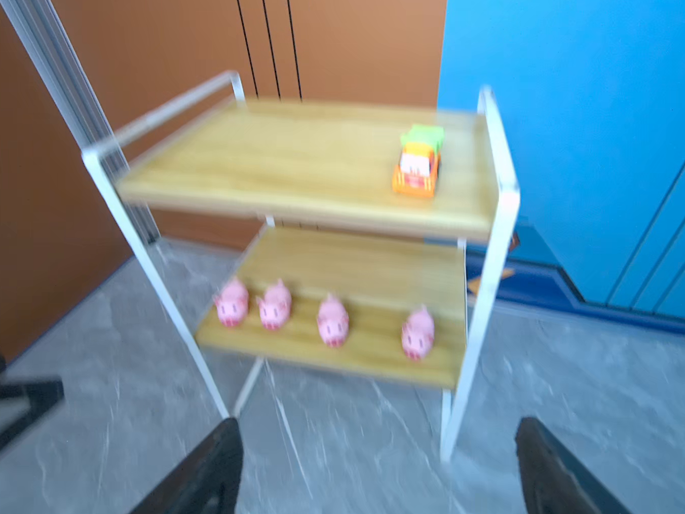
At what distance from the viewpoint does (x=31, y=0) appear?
53.8 centimetres

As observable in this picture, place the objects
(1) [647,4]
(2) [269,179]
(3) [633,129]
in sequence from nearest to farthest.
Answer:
(2) [269,179] < (1) [647,4] < (3) [633,129]

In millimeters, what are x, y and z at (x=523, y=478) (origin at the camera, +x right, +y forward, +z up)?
(48, 88, -55)

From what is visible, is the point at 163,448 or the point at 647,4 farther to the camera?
the point at 163,448

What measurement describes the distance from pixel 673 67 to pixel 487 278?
36.2 cm

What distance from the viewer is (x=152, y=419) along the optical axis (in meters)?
0.500

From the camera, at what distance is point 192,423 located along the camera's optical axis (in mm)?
491

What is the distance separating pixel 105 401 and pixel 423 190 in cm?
53.8

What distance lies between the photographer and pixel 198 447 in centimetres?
8.8

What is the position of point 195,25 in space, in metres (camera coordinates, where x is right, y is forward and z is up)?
(-0.205, 0.494, 0.310)

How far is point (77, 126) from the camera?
2.127 feet

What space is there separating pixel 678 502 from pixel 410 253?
1.339ft

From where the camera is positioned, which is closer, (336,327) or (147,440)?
(336,327)

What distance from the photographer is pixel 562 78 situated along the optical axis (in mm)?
379

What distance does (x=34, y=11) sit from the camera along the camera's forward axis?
54.6cm

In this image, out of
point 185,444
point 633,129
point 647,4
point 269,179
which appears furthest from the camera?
point 185,444

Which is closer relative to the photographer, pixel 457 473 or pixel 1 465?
pixel 457 473

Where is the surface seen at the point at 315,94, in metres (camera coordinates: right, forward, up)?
(-0.037, 0.500, 0.226)

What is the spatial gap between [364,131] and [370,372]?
0.720 feet

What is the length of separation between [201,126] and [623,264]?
617 mm

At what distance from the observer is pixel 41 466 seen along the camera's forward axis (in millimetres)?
474

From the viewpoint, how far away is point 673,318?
0.522 metres

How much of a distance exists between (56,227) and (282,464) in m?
0.558
